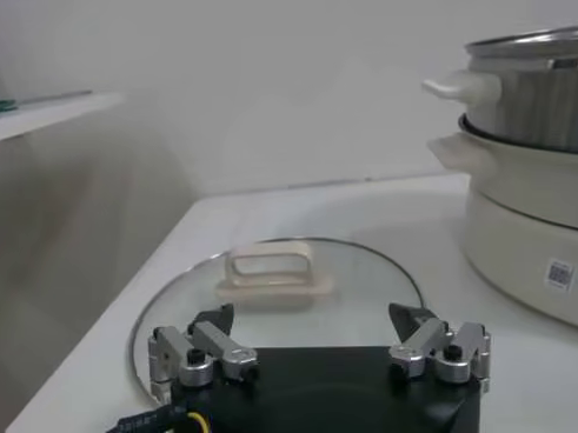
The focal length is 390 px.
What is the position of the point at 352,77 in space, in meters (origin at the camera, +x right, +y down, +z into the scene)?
(0.105, -0.230, 0.645)

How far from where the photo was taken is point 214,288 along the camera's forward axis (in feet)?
1.433

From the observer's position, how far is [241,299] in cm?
40.7

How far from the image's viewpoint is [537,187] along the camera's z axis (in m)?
0.291

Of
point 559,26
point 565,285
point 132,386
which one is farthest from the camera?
point 559,26

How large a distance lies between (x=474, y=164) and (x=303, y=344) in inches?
8.42

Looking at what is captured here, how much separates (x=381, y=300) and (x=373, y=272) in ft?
0.166

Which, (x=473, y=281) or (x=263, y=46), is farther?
(x=263, y=46)

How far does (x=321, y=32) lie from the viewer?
2.040 ft

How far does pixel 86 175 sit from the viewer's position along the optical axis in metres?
0.754

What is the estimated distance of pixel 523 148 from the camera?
0.285m

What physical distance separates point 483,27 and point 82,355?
0.694 m

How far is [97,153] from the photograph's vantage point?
73.3 cm

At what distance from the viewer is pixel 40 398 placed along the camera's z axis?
31.9 cm

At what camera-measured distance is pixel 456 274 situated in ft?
1.315

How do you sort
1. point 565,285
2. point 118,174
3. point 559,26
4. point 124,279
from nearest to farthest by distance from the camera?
point 565,285 < point 559,26 < point 118,174 < point 124,279

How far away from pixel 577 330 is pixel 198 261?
0.406 meters

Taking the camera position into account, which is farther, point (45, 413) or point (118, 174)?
point (118, 174)

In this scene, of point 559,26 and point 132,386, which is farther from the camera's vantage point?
point 559,26

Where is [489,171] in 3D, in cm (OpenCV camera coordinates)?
(16.7, -3.8, 32.3)

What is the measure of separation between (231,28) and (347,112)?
0.234 meters

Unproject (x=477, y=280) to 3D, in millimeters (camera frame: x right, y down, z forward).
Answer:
(189, 64, 387)

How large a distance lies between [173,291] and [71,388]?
145mm
